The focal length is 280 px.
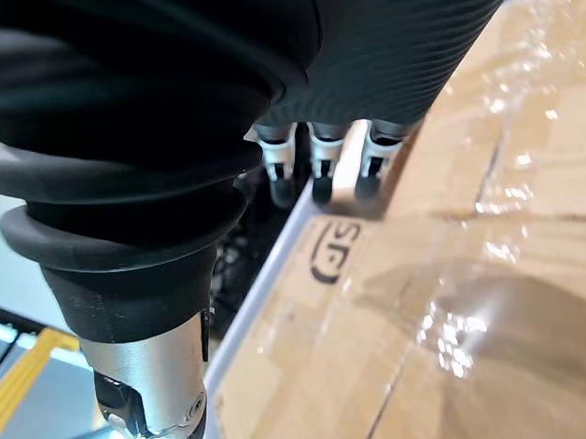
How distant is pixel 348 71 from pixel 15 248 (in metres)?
0.084

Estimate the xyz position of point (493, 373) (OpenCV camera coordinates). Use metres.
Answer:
(0.088, 0.067, 0.122)

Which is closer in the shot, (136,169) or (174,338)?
(136,169)

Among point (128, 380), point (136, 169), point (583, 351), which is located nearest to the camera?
point (136, 169)

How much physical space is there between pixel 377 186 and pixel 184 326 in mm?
110

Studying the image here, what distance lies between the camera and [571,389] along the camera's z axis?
103mm

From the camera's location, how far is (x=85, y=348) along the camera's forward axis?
0.067 m

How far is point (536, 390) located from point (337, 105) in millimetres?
134

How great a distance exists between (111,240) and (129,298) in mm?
16

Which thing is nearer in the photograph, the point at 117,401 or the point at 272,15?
the point at 272,15

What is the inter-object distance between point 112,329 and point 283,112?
8.0 cm

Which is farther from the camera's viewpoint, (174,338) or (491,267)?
(491,267)

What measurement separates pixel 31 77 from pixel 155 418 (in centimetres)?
8.4

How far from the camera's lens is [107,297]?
0.193 feet

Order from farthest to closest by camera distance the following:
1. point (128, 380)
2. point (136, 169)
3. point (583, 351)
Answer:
1. point (583, 351)
2. point (128, 380)
3. point (136, 169)

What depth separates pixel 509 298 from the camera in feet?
0.431

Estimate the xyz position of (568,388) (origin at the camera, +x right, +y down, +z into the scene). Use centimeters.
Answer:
(10.4, 6.4, 10.4)

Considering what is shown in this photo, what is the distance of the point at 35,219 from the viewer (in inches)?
2.03

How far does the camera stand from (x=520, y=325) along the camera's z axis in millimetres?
123

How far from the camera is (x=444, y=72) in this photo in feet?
0.252

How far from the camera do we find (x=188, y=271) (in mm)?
65

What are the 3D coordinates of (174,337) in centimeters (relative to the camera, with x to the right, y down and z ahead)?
(-3.1, 3.1, 7.1)

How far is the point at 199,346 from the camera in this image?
81 mm
